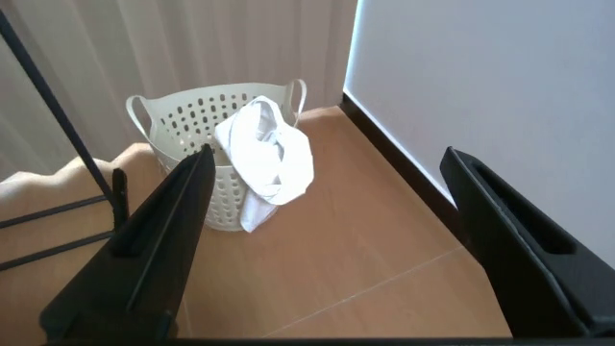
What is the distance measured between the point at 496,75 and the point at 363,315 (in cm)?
72.1

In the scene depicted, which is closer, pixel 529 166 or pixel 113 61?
pixel 529 166

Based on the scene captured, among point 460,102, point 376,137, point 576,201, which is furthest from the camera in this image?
point 376,137

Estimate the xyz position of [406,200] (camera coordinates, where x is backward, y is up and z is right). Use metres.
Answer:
(-1.125, -0.092, 0.371)

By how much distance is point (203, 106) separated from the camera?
1.000m

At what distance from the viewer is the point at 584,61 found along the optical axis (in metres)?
0.605

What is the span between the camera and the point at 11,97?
0.916 meters

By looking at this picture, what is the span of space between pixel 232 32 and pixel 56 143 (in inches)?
28.99

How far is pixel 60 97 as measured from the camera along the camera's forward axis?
98.0 centimetres

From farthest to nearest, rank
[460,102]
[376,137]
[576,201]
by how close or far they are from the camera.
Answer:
[376,137]
[460,102]
[576,201]

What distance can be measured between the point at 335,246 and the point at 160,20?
893 mm

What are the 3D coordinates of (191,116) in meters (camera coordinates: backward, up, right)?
(-0.994, 0.190, -0.369)

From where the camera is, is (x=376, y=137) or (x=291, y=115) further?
(x=376, y=137)

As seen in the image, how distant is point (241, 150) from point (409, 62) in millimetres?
687

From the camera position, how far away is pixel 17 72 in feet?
2.967

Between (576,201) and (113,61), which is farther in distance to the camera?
(113,61)

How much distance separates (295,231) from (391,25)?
794mm

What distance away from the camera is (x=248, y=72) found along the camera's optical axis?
3.896 feet

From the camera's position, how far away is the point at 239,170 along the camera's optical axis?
70.2 centimetres

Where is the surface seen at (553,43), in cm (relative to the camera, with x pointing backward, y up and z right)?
(-64.5, 28.2, 53.1)

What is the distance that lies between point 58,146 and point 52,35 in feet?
1.330

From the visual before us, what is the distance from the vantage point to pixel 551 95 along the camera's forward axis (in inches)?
26.58

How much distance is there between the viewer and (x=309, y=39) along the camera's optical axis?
1205mm
